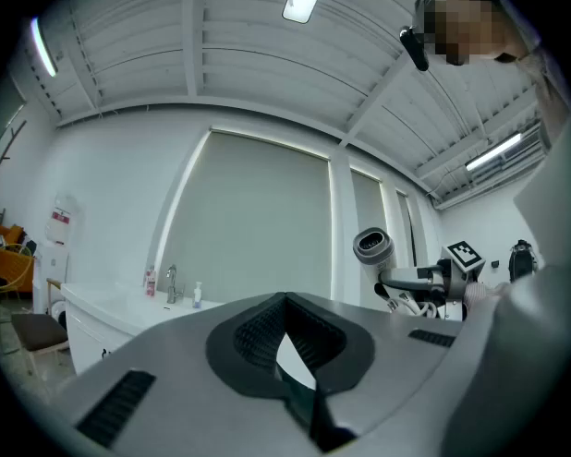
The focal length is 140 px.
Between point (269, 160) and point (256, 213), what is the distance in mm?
659

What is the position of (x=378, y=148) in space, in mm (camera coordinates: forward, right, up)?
(1662, 1369, 1178)

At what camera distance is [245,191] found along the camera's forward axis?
4.126 ft

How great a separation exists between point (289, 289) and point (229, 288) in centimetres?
49.8

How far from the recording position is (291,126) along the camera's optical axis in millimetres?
1453

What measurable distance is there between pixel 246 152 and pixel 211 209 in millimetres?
740

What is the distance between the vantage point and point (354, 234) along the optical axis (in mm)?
1315

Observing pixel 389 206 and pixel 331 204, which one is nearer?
pixel 331 204

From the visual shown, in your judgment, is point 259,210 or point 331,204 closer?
point 259,210

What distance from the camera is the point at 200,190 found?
1.127 m

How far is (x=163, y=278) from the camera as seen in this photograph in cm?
85.7

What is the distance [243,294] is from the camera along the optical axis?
1028 millimetres

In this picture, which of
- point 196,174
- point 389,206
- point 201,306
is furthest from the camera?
point 389,206

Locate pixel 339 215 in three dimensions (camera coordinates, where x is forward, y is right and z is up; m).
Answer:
(1.383, 0.557, 0.133)

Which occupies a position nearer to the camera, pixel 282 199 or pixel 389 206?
pixel 282 199

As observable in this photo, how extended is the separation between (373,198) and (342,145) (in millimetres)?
865

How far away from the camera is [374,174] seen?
6.001 ft

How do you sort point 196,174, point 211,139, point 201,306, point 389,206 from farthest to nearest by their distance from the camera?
point 389,206, point 211,139, point 196,174, point 201,306

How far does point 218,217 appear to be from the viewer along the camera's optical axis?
1123 millimetres

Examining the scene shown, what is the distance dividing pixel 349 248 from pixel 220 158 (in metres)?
1.576

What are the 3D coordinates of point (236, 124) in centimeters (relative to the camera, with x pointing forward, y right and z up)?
(127.9, -54.6, 115.8)

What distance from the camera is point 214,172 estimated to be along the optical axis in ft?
3.984

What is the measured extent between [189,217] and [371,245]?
1275mm
